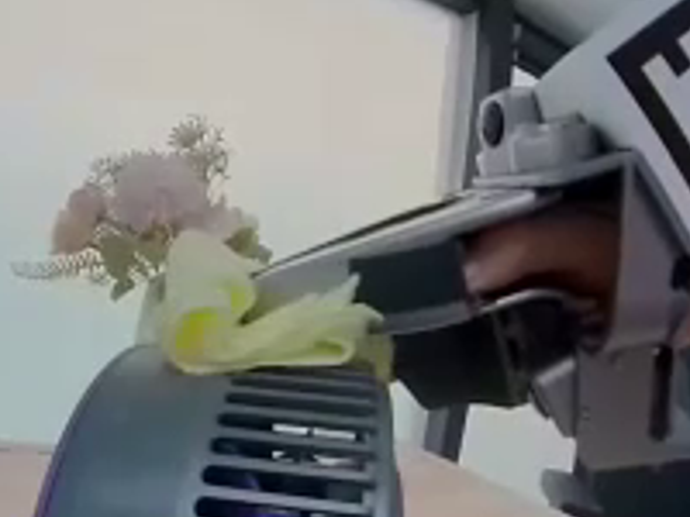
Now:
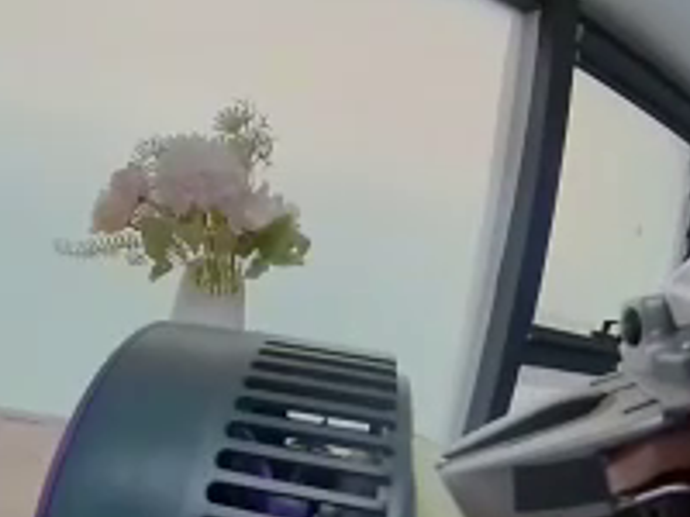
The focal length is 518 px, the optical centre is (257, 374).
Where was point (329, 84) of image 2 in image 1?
[275, 94]
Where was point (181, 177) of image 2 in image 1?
[140, 194]
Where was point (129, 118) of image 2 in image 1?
[77, 137]
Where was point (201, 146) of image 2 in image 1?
[159, 162]
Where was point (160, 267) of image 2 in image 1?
[122, 285]
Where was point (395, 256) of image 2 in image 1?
hidden
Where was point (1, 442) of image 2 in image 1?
out of view
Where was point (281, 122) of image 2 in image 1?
[233, 135]
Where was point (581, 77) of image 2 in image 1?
[520, 76]
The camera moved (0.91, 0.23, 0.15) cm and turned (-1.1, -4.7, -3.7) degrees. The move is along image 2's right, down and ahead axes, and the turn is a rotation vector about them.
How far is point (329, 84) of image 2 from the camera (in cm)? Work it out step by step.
Match in image 1: (275, 94)
Lens distortion: too large to triangulate
Depth ≈ 99.6 cm
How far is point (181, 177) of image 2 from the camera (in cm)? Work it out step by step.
Match in image 1: (140, 194)
Lens distortion: too large to triangulate
Depth ≈ 35.6 cm
